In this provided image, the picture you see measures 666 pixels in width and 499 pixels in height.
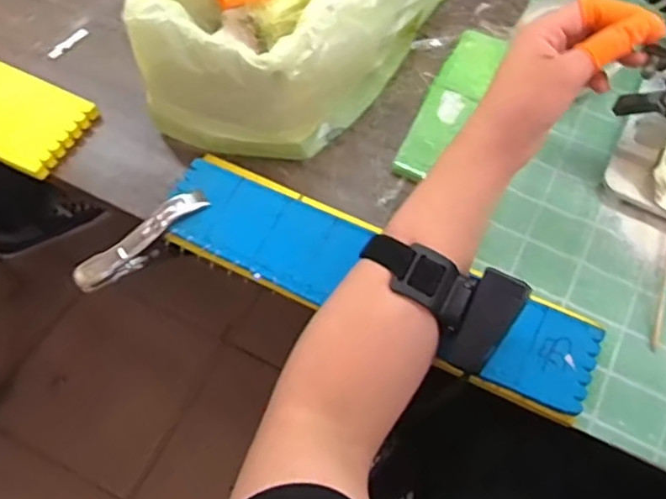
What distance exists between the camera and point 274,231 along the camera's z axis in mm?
498

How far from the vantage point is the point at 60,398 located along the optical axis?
3.735 ft

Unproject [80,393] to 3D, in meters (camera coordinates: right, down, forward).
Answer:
(-0.440, 0.251, 1.148)

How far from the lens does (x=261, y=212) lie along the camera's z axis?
0.506 m

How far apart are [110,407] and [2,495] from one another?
7.87 inches

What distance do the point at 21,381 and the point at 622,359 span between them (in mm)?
1023

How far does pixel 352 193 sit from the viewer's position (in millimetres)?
536

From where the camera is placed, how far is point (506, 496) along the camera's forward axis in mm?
551

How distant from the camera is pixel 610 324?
47.9cm

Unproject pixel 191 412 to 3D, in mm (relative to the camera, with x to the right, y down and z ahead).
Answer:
(-249, 289, 1159)

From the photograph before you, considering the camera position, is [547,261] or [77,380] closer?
[547,261]

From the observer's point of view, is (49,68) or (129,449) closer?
(49,68)

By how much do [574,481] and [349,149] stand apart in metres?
0.343

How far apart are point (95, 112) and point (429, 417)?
40.7 cm

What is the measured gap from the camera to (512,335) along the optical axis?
1.494ft

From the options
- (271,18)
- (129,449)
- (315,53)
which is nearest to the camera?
(315,53)

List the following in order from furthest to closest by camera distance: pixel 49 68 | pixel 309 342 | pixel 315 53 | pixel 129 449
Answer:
pixel 129 449 → pixel 49 68 → pixel 315 53 → pixel 309 342

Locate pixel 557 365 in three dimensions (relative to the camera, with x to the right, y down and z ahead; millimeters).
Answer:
(161, 82, 445)

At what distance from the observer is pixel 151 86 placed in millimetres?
513

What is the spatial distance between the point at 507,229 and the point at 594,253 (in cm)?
7.2

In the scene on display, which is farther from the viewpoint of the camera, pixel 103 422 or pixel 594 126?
pixel 103 422

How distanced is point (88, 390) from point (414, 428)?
77.3 cm

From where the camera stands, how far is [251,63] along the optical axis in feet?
1.496
